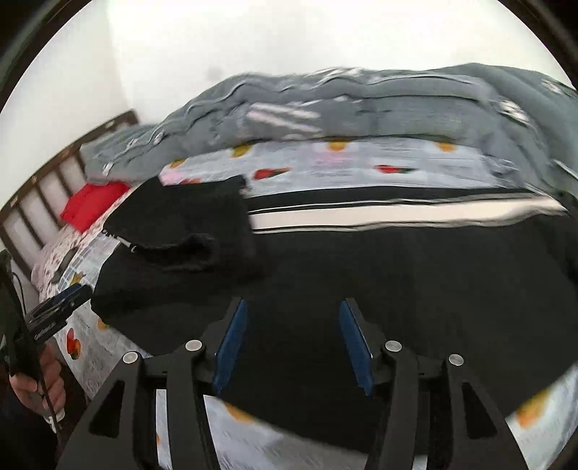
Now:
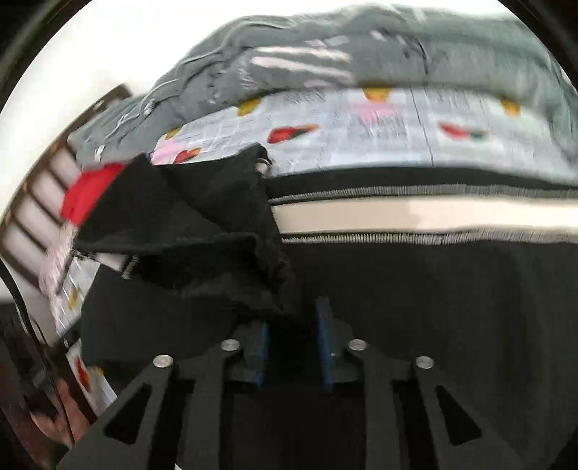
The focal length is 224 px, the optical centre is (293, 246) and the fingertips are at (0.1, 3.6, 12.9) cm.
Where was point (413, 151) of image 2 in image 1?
[354, 183]
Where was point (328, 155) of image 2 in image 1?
[293, 187]
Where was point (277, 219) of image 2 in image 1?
[254, 219]
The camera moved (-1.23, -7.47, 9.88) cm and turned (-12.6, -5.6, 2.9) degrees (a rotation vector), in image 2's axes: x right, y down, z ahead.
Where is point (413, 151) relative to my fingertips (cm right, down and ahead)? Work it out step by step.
Same point in image 1: (354, 183)
Lens distortion: too large to triangulate
Depth by eye ~ 20.9 cm
Right of the camera ~ 13.6 cm
Down from the camera ~ -10.7 cm
From the fingertips = (right, down, depth) - fingertips = (13.6, -10.7, 20.9) - (0.1, 3.6, 12.9) = (13.5, -14.3, 8.0) cm
Between the fingers? no
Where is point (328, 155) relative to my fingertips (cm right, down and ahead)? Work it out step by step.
Same point in image 1: (293, 187)
Lens distortion: too large to triangulate
Depth by eye ~ 24.5 cm
Right of the camera ~ 4.1 cm
Down from the camera ~ -10.7 cm
From the fingertips = (right, down, depth) - fingertips = (4.1, -10.7, 24.5) - (0.1, 3.6, 12.9) = (4.0, -14.3, 11.6) cm
Between the fingers? no
